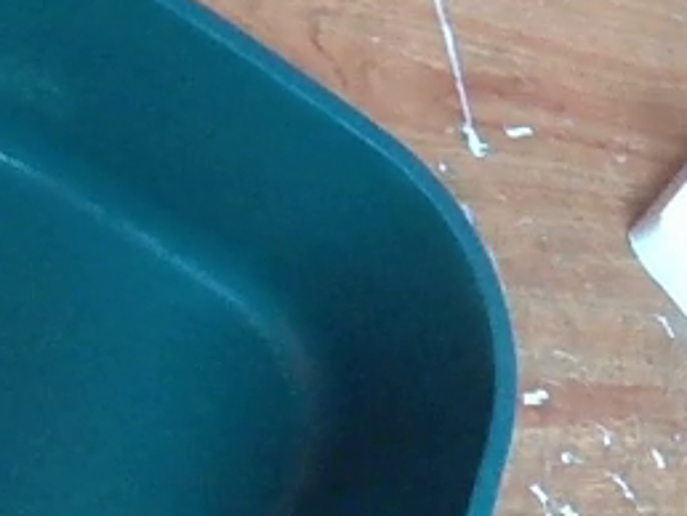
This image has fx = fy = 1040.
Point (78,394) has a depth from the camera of 23 cm.
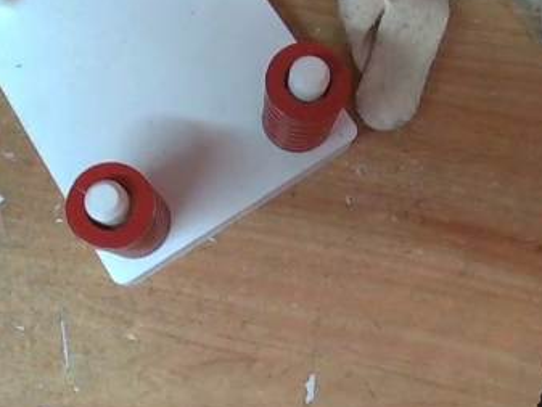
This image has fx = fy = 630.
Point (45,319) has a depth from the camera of 26 cm.
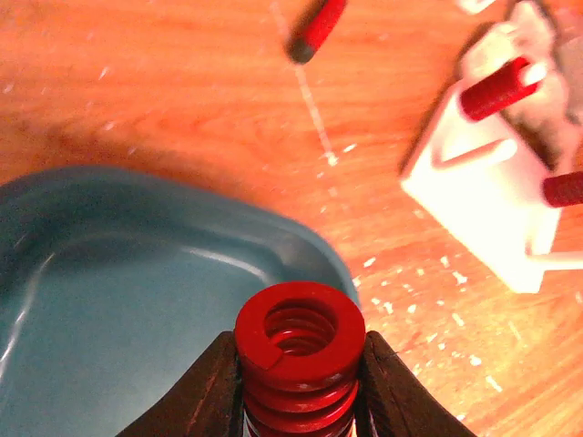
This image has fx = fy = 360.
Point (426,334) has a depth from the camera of 26 cm.
